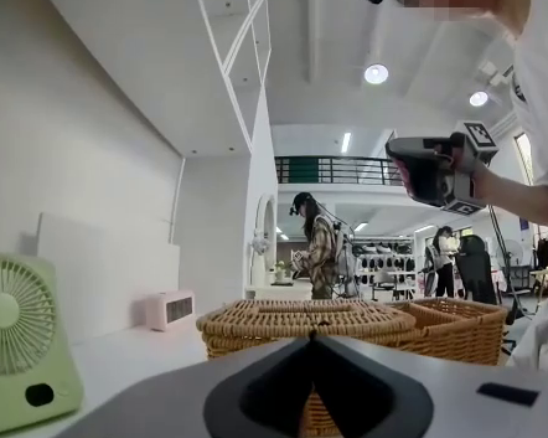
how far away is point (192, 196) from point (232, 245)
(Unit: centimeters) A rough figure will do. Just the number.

21

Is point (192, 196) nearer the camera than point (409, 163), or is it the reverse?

point (409, 163)

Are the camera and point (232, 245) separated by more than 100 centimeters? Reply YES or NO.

NO

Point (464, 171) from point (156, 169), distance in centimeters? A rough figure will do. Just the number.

72

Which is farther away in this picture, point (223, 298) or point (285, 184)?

point (285, 184)

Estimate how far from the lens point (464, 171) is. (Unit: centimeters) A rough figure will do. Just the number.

20

